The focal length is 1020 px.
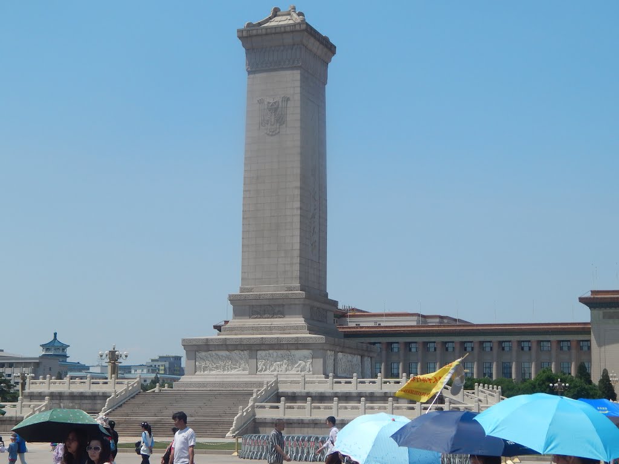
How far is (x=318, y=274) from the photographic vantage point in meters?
59.2

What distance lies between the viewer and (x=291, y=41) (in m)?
58.5

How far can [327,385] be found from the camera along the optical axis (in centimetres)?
5044

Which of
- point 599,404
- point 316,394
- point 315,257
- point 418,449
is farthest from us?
point 315,257

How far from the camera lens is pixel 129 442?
1666 inches

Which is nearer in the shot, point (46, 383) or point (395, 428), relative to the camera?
point (395, 428)

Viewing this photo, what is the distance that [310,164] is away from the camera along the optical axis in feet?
192

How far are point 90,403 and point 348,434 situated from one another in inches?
1573

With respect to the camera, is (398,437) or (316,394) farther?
(316,394)

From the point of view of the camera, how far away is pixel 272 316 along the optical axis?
56.4 meters

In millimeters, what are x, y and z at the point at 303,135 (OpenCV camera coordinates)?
(-360, -5467, 57969)

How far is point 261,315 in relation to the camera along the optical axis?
2227 inches

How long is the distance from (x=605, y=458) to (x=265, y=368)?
4435cm

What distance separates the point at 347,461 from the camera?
2056cm

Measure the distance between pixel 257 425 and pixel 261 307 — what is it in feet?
38.9

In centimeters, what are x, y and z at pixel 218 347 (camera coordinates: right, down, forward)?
(-491, 622, 5519)

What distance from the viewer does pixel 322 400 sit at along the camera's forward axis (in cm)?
4978

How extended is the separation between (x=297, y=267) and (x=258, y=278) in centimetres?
237

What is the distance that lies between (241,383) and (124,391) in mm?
5960

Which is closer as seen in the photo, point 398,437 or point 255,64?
point 398,437

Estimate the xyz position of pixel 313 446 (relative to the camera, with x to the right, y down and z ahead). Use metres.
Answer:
(0.14, 7.57, 36.09)

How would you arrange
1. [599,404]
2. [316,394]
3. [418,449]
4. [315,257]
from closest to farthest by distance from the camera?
[418,449] < [599,404] < [316,394] < [315,257]

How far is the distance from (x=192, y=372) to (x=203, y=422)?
9493mm
